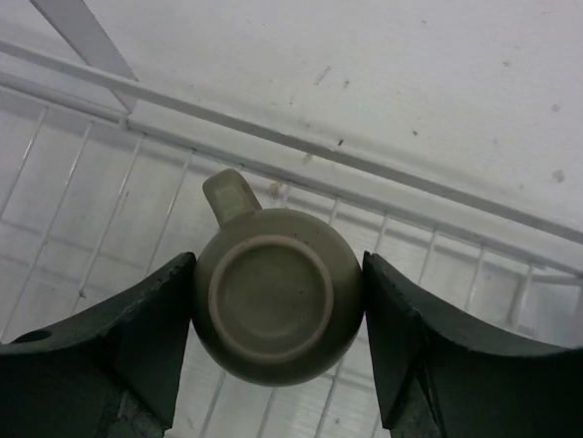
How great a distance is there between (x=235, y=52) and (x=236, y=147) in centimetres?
6.3

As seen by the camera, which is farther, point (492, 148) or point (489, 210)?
point (492, 148)

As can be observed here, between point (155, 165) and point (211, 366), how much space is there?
125mm

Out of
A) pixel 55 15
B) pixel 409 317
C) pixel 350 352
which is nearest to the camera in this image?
pixel 409 317

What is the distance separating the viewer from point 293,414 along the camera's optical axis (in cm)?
22.4

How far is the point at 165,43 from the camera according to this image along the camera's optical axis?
0.824 feet

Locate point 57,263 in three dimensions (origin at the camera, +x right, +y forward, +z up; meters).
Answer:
(-0.140, 0.233, -0.027)

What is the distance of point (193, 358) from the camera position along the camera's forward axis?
227mm

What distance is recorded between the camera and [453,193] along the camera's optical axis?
0.134 meters

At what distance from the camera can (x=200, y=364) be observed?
226 mm

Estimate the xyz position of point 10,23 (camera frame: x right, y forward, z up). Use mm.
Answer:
(-181, 252, 126)

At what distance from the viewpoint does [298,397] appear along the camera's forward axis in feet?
0.738

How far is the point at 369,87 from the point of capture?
0.816 ft

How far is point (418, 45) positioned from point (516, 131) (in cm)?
8.5

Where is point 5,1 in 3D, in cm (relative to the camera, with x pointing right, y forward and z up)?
(-18.5, 25.3, 14.1)

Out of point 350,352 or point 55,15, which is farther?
point 350,352

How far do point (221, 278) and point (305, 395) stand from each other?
0.139m

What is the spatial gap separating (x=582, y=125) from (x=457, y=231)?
113 millimetres

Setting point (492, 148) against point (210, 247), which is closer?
point (210, 247)

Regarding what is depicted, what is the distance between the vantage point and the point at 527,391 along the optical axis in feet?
0.122

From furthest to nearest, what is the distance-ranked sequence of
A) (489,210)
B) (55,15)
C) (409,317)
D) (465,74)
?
1. (465,74)
2. (489,210)
3. (55,15)
4. (409,317)

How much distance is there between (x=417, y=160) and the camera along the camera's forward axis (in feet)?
0.796

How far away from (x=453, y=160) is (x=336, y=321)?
0.166 metres
